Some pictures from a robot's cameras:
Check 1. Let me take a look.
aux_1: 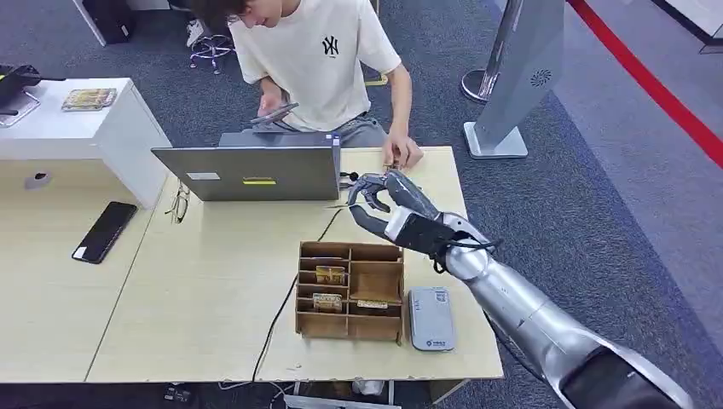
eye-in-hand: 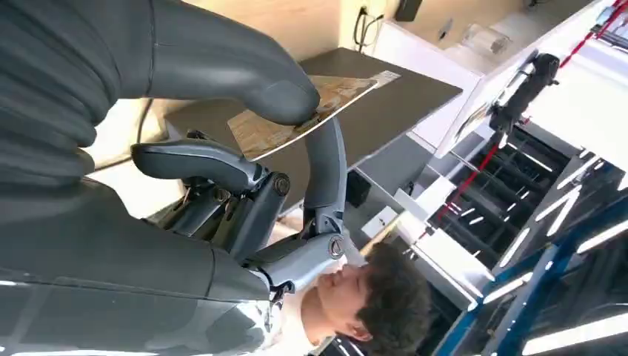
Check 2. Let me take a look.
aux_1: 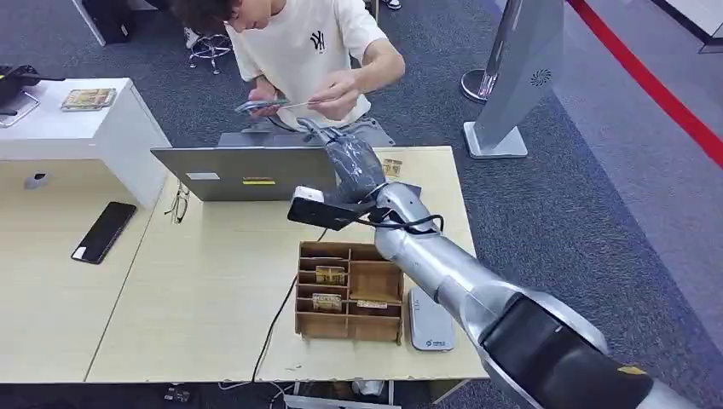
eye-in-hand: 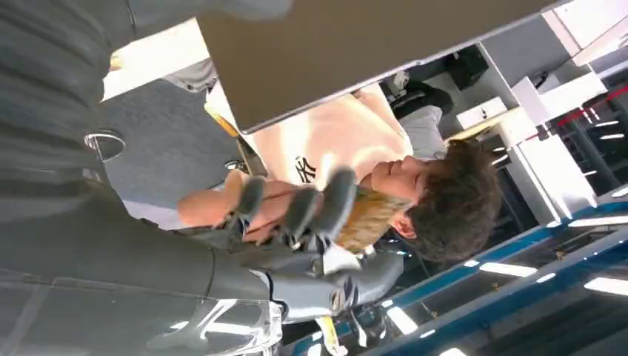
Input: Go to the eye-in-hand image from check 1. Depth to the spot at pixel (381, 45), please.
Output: 70 centimeters.
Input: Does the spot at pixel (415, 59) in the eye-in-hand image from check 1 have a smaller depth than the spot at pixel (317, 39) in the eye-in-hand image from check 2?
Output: No.
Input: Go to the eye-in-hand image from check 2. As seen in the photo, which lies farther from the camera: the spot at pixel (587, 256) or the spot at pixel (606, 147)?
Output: The spot at pixel (606, 147).
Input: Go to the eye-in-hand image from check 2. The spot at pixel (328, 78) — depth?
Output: 22 centimeters.
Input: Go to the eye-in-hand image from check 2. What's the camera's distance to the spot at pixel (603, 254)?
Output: 349 centimeters.
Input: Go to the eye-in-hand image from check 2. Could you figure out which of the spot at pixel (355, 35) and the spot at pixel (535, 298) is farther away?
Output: The spot at pixel (535, 298).
